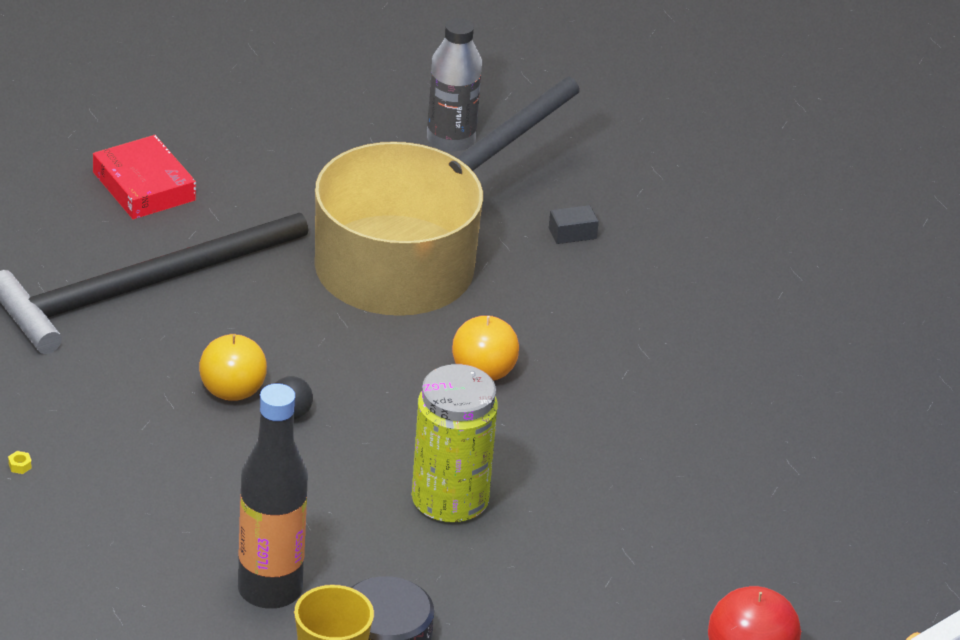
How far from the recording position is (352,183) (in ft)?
11.91

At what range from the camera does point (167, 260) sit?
3557mm

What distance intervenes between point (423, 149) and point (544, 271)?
0.582 feet

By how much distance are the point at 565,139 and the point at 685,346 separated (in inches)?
14.32

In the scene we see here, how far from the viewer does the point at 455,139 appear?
12.361 feet

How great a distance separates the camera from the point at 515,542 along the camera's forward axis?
330.0 centimetres

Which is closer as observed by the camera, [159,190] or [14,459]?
[14,459]

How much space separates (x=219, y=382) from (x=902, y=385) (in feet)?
2.25

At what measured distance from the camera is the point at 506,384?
11.415 feet

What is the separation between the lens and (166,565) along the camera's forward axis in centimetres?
324.4

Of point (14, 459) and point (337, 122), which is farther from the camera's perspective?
point (337, 122)

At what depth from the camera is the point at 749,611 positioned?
3.14 meters

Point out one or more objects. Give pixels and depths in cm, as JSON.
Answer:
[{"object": "bottle", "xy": [454, 89], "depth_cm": 372.6}, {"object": "can", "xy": [398, 609], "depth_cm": 316.8}]

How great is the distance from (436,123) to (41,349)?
1.790 feet

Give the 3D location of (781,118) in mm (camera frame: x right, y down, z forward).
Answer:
(332, -222, 3866)

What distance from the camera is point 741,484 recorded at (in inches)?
133.30

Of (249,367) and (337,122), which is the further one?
(337,122)

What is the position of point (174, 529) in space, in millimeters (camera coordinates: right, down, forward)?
(-286, 196, 3283)
